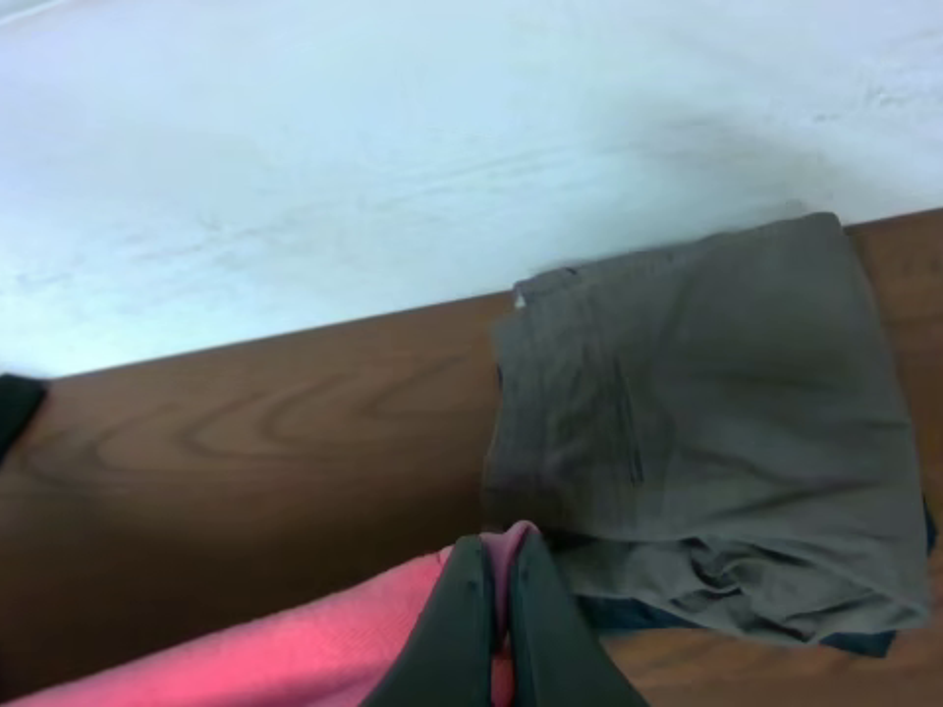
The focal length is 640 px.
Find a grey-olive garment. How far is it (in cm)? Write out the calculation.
Position in the image: (702, 444)
Endpoints: (486, 477), (906, 414)
Size in pixels = √((906 − 486)² + (477 − 414)²) = 425 px
Physical size ≈ 25.5 cm
Depth = focal length × physical size / size in pixels = 640 × 25.5 / 425 = 38.4 cm
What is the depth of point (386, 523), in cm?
52.9
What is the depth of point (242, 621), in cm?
51.6
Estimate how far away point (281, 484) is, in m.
0.575
